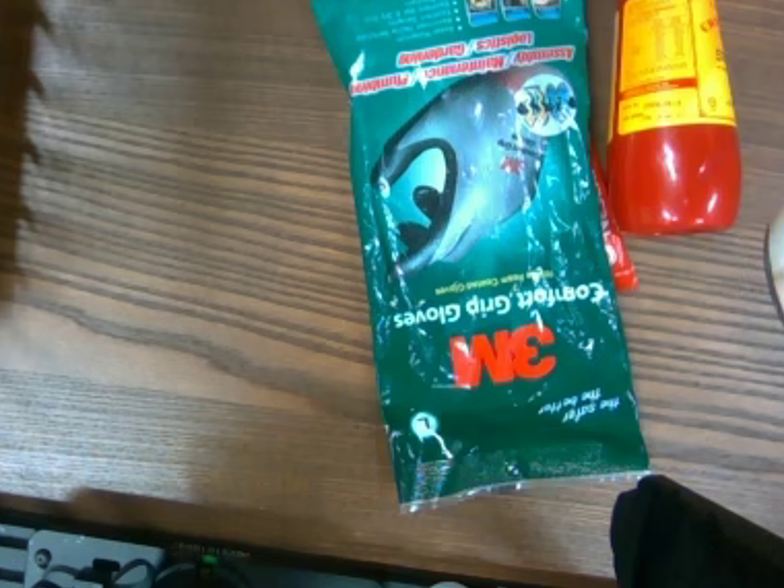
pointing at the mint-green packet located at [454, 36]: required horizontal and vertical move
0.073 metres to the right / 0.032 metres up.
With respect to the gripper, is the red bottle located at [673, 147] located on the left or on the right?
Right.
